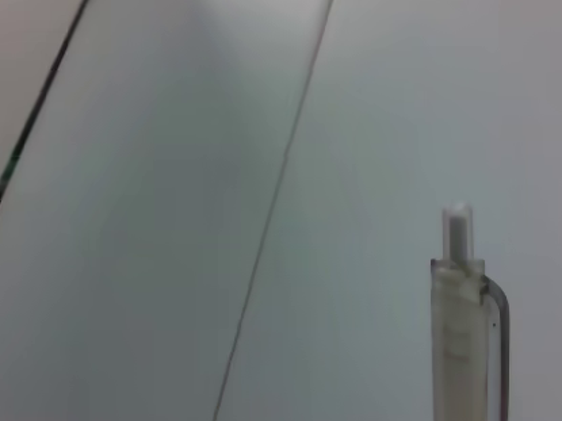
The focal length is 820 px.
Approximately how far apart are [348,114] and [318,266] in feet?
0.414

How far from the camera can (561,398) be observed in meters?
0.436

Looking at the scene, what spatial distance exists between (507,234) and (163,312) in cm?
27.7

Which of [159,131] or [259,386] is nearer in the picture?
[259,386]

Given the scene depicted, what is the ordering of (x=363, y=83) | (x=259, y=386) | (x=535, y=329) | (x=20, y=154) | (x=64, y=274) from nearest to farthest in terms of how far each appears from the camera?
(x=535, y=329) < (x=259, y=386) < (x=363, y=83) < (x=64, y=274) < (x=20, y=154)

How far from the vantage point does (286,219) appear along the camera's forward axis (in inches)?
24.04

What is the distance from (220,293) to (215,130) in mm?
160

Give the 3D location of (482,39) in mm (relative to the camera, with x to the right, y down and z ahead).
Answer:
(141, -119, 585)

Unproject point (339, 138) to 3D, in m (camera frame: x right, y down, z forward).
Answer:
(0.044, -0.054, 0.619)

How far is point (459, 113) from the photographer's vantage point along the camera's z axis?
565 mm

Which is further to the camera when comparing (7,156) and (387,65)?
(7,156)

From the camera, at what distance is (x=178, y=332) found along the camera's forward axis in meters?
0.623

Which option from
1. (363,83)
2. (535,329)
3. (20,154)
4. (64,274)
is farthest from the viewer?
(20,154)

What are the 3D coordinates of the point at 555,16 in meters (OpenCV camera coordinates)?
(0.182, -0.128, 0.559)

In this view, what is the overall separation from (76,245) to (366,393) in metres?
0.353

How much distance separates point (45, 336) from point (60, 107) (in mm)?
277

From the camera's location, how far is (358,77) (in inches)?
25.07

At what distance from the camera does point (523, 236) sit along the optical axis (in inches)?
19.44

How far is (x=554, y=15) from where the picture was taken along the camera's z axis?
560 millimetres

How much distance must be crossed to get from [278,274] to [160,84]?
0.921ft

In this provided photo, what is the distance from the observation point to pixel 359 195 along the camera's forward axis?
1.909 feet

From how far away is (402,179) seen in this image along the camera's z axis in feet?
1.857

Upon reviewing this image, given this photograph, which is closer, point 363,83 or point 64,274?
point 363,83
